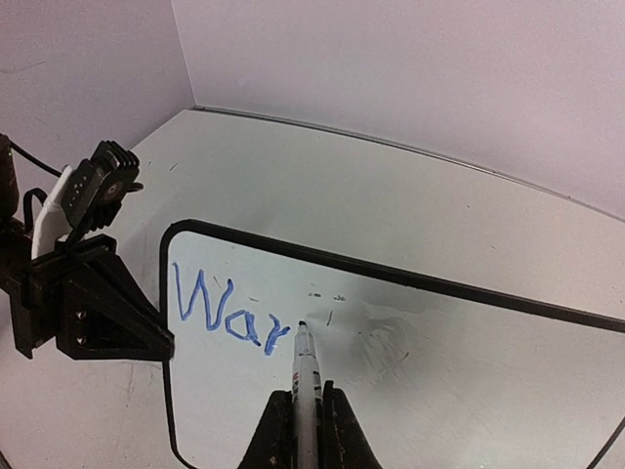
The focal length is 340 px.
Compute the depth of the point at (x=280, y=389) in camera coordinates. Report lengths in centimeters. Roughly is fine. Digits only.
17
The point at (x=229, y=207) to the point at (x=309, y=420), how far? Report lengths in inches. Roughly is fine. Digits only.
17
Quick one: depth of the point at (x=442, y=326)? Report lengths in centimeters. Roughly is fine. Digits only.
14
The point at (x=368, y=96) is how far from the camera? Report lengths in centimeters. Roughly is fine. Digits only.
56
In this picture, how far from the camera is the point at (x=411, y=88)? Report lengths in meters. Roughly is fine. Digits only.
0.51
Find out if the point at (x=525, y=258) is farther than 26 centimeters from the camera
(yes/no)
Yes.
